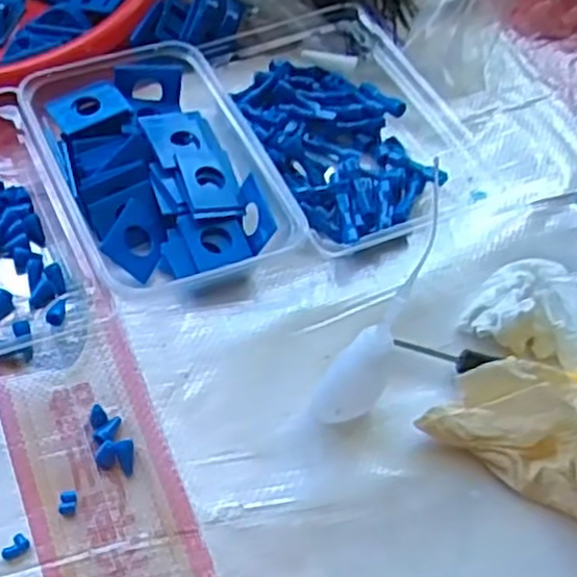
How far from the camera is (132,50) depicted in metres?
0.481

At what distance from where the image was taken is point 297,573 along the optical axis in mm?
343

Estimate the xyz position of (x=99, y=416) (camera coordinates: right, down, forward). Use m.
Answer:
(-0.092, 0.062, 0.364)

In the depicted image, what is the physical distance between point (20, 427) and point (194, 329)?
0.354 feet

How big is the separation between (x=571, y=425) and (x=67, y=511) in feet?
0.778

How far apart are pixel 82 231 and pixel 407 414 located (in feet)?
0.641

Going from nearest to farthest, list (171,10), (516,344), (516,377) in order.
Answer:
(516,377), (516,344), (171,10)

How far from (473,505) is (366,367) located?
0.089m

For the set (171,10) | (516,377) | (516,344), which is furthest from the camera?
(171,10)

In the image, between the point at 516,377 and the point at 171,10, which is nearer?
the point at 516,377

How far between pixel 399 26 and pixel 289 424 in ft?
0.956

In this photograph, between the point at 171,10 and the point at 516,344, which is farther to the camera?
the point at 171,10

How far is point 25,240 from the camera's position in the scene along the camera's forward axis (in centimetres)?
41.7

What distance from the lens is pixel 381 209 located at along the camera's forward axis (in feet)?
1.553

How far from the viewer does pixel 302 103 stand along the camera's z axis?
51.2cm

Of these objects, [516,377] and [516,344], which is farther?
[516,344]

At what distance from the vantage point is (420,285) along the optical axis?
0.454 meters

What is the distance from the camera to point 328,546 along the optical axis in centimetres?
35.5

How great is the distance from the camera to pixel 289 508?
1.187 ft

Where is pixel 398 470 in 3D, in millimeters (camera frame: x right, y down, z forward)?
(51, 89, 384)

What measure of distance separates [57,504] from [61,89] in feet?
0.819

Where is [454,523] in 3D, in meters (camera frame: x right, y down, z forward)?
(0.075, 0.110, 0.371)

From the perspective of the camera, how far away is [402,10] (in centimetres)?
55.7
